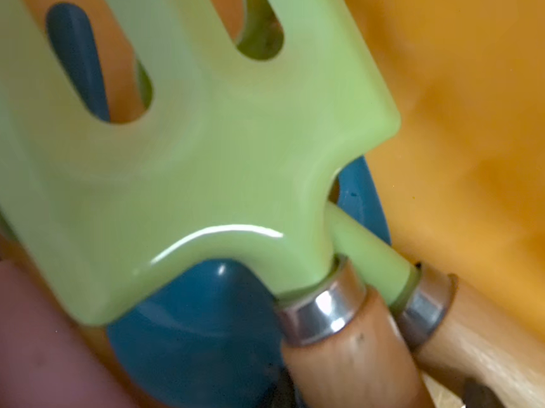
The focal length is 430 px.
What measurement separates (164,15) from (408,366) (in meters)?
0.071

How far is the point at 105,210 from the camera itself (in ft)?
0.236

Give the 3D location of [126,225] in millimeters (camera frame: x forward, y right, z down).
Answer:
(72, -21, 3)

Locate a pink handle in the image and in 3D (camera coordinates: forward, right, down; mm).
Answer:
(56, 388), at (102, -41, 34)

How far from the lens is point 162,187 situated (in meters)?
0.072

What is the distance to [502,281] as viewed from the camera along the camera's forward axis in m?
0.104

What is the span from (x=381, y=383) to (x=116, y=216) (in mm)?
51

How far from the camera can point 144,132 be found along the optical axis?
7.2 cm

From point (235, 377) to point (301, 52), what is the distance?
0.221 feet

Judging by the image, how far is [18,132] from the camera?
71 mm

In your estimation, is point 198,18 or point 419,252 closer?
point 198,18

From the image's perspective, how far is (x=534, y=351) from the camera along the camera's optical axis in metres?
0.086

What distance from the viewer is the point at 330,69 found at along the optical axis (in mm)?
72

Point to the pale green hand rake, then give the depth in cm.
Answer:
[134, 151], 7.2 cm

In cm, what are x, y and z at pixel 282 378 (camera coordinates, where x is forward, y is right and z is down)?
(9.5, 0.3, 3.4)

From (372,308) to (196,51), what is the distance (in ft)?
0.166

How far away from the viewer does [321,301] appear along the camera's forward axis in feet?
0.244
